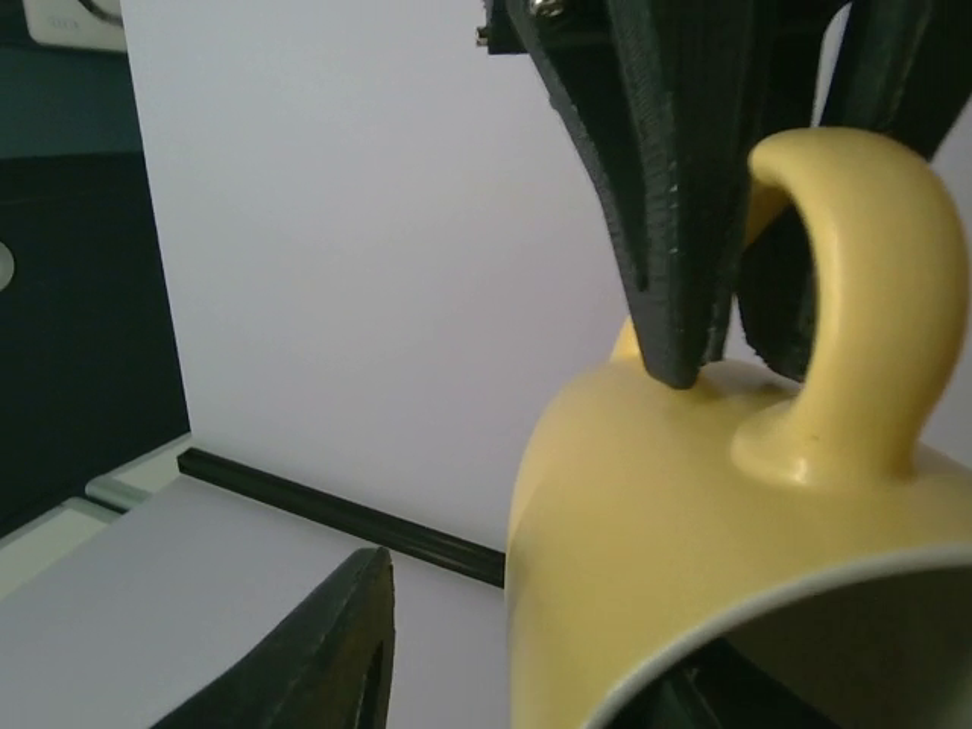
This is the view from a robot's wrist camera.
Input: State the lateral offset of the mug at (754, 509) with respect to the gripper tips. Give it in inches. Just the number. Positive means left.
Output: -1.2
